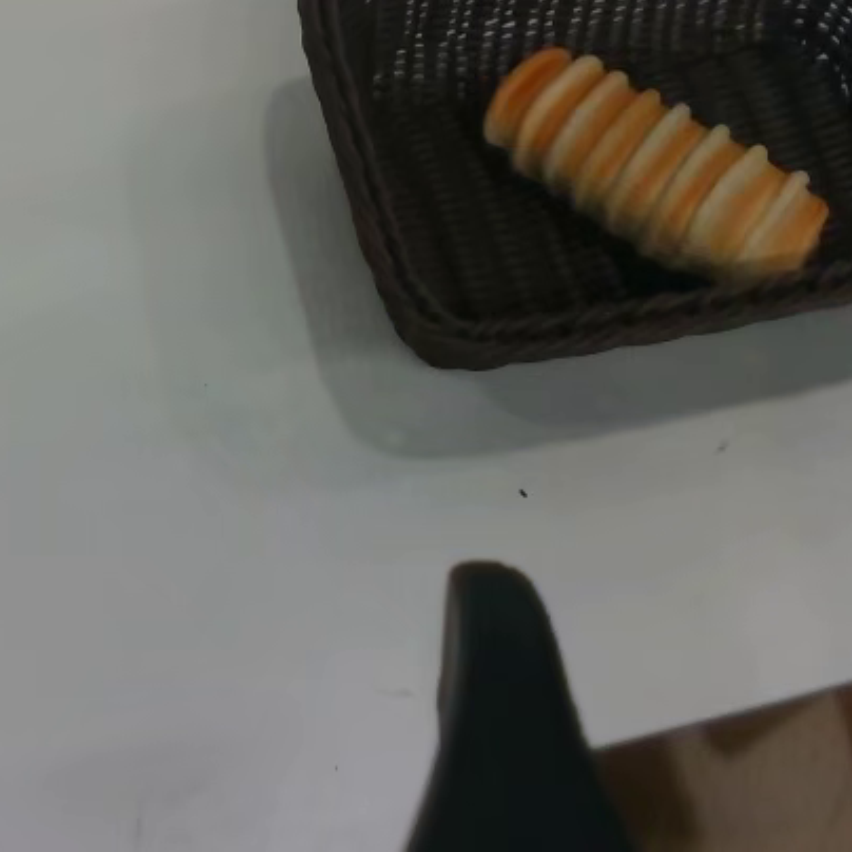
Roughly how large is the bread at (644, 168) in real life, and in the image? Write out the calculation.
Actual span ≈ 14.7 cm
Edge pixels: (497, 89), (807, 257)
Apparent span = √((807 − 497)² + (257 − 89)²) = 353 px
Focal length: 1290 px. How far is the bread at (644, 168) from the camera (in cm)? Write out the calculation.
Depth = focal length × actual span ÷ apparent span = 1290 × 14.7 ÷ 353 = 53.7 cm
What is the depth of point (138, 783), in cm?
48.4
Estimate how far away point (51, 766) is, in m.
0.486
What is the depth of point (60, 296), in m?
0.570
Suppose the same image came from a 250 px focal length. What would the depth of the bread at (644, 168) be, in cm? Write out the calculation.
Depth = focal length × actual span ÷ apparent span = 250 × 14.7 ÷ 353 = 10.4 cm
